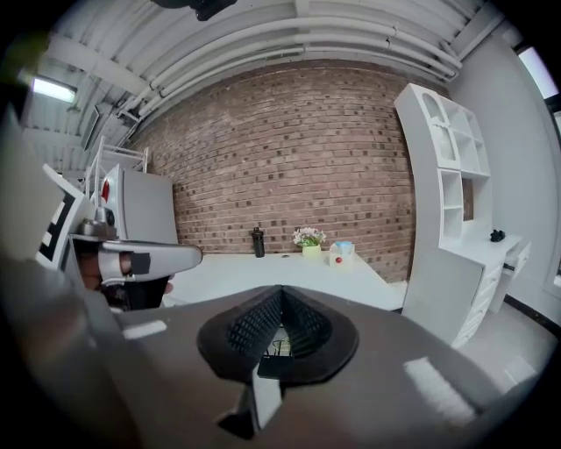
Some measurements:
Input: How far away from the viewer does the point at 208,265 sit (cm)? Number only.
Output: 85.2
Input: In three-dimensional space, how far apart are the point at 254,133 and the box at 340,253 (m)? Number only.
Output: 1.038
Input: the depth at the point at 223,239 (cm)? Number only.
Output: 106.4
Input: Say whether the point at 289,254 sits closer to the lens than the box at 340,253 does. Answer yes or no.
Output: No.
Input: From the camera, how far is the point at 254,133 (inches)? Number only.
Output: 36.0
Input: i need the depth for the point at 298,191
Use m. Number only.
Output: 0.928
